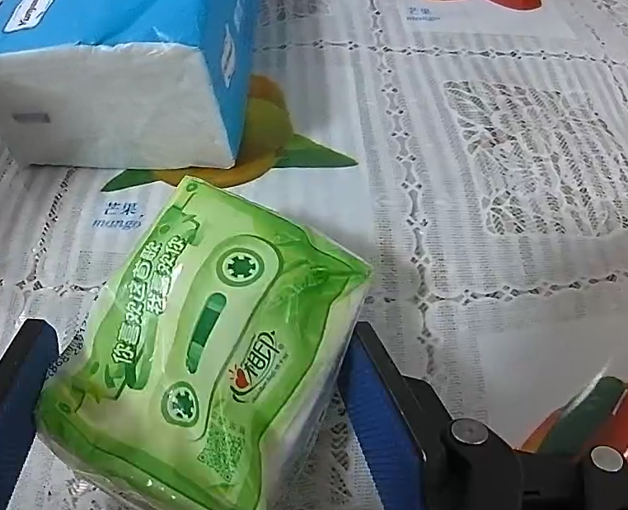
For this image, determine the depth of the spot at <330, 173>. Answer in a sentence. The spot at <330, 173> is at a depth of 0.172 meters.
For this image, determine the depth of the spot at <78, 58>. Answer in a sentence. The spot at <78, 58> is at a depth of 0.130 meters.
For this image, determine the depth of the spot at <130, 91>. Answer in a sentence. The spot at <130, 91> is at a depth of 0.142 meters.
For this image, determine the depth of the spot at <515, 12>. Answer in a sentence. The spot at <515, 12> is at a depth of 0.230 meters.
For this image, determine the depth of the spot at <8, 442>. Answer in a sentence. The spot at <8, 442> is at a depth of 0.076 meters.
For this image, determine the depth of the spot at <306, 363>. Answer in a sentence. The spot at <306, 363> is at a depth of 0.104 meters.
